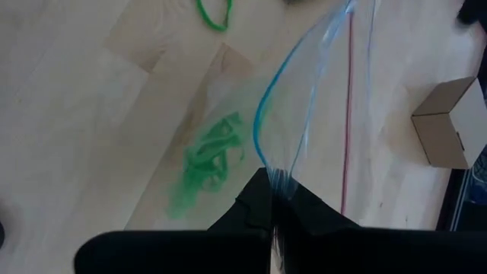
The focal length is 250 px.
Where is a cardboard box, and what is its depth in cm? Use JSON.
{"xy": [449, 118], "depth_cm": 34.8}
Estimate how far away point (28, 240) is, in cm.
18.0
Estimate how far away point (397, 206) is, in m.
0.378
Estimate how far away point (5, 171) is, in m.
0.175
